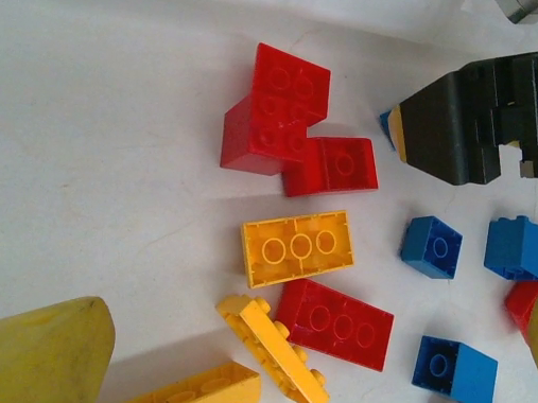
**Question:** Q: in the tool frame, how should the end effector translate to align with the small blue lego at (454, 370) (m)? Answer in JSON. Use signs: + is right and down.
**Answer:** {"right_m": 0.083, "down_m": 0.147}

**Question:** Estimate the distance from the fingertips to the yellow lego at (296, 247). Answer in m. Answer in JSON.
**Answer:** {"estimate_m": 0.124}

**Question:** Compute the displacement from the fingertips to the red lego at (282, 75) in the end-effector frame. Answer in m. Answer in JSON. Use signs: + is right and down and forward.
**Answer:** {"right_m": -0.019, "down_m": -0.015, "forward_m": 0.161}

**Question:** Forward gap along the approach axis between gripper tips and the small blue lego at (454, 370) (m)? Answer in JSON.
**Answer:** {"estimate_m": 0.101}

